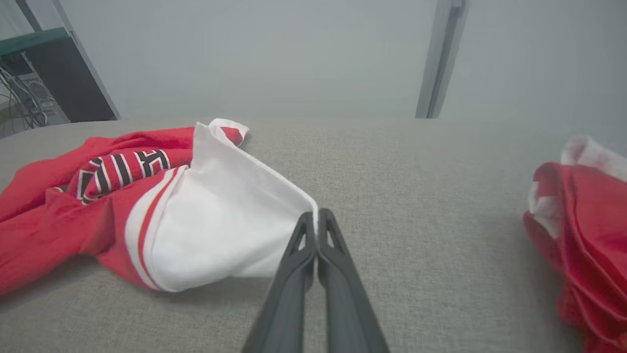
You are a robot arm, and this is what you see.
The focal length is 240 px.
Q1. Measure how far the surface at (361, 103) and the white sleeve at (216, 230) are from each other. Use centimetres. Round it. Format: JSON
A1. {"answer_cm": 62}

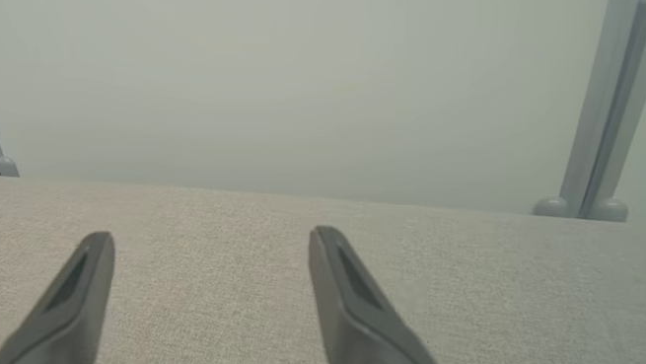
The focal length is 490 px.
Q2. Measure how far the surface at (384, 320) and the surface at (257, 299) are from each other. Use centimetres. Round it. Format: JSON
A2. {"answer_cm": 24}

